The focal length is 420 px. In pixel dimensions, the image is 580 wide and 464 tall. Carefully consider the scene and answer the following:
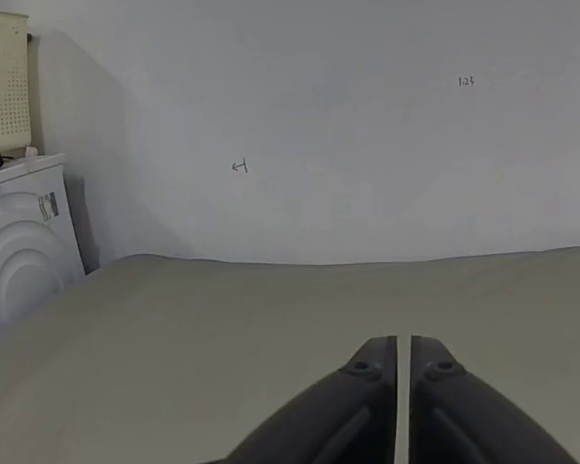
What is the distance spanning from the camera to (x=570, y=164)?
91.3cm

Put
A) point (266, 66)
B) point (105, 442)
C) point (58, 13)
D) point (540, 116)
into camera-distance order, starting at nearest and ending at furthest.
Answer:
point (105, 442), point (540, 116), point (266, 66), point (58, 13)

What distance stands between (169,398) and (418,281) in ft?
1.916

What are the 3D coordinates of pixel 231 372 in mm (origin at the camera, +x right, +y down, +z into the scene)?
(-106, 237, 690)

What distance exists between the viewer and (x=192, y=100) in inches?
45.75

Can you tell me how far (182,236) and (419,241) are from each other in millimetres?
723

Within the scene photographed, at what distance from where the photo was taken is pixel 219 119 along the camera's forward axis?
115.5 cm

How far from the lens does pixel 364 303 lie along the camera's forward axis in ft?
2.812

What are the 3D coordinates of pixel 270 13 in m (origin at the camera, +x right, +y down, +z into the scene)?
(-0.078, -0.578, 1.021)

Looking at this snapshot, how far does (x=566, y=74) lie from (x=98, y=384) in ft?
4.133

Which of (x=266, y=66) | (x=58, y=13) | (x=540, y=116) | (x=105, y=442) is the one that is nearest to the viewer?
(x=105, y=442)

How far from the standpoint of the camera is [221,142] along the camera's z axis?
117.3 cm

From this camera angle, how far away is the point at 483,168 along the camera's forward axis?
98.5 cm

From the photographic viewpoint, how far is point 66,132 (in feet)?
4.411

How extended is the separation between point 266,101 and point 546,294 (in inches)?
33.39

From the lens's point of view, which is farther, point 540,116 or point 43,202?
point 43,202

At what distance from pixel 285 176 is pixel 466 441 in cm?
109.9

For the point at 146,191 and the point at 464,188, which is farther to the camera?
the point at 146,191

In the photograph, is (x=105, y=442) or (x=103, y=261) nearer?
(x=105, y=442)

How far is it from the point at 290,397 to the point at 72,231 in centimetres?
100.1

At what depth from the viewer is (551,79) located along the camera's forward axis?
33.83 inches

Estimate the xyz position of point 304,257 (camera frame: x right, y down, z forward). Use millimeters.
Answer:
(42, 74, 1204)

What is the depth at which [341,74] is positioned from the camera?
3.343ft
